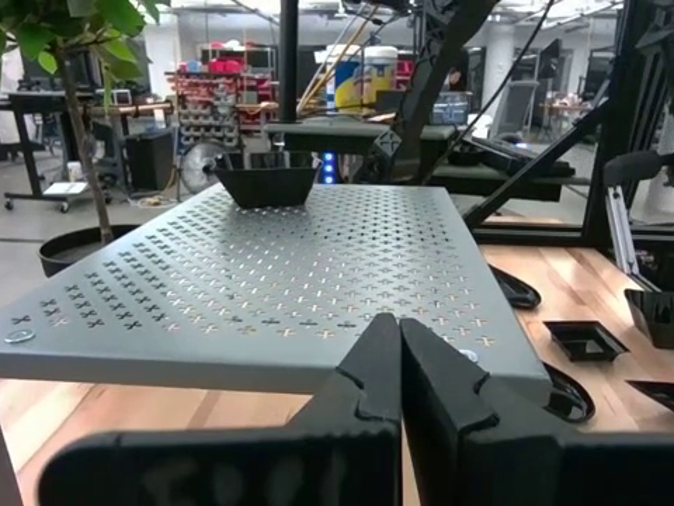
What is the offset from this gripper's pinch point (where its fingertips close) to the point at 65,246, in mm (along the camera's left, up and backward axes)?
(380, 28, -520)

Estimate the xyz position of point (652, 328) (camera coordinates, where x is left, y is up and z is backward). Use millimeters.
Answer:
(-340, -81, -468)

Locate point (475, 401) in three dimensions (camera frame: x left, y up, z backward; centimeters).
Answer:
(-2.0, -2.2, -6.5)

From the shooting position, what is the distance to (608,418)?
0.374 m

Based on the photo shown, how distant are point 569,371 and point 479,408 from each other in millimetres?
435

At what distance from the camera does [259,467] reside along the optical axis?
3.6 cm

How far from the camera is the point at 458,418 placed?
6.2 centimetres

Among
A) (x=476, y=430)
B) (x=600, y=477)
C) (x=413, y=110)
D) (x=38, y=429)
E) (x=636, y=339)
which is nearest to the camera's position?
(x=600, y=477)

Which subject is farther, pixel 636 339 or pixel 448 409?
pixel 636 339

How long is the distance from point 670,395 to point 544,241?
42.9cm

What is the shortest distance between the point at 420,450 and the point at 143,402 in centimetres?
35.5

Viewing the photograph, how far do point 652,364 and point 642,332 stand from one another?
0.064 metres

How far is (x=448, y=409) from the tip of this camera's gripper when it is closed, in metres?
0.044

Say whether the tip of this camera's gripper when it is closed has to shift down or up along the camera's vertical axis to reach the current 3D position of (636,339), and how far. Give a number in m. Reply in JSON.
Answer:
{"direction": "down", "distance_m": 0.077}

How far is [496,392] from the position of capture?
6.7 centimetres

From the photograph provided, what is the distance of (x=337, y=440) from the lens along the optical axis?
0.119 feet

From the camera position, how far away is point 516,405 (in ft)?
0.208

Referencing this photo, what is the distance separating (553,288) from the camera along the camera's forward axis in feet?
1.963

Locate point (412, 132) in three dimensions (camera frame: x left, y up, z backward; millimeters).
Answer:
(-116, 184, -695)

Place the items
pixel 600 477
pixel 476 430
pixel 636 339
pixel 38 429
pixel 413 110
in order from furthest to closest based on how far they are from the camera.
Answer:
pixel 413 110
pixel 636 339
pixel 38 429
pixel 476 430
pixel 600 477

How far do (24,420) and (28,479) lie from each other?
2.58 inches

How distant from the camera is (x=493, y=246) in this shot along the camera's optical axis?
0.746 metres

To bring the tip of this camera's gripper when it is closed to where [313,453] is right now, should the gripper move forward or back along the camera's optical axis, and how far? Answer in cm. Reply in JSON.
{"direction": "back", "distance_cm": 7.3}

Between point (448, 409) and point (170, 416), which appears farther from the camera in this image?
point (170, 416)

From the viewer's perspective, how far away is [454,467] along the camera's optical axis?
2.50 inches

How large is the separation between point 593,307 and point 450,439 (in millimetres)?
578

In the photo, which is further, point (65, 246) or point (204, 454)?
point (65, 246)
